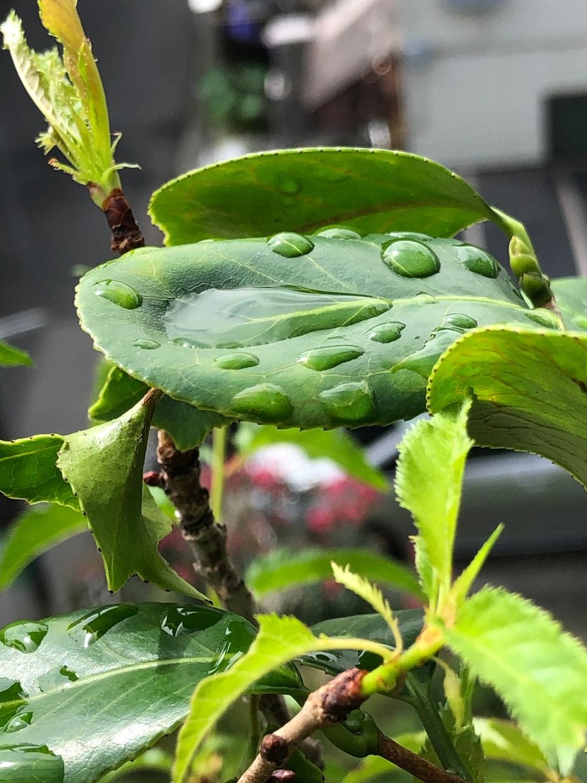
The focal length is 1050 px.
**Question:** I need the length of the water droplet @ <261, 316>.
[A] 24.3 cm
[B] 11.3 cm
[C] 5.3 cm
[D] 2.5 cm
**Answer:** D

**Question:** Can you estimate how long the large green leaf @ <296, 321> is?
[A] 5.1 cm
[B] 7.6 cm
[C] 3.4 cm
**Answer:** A

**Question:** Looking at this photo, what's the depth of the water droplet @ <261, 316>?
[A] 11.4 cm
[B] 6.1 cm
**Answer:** A

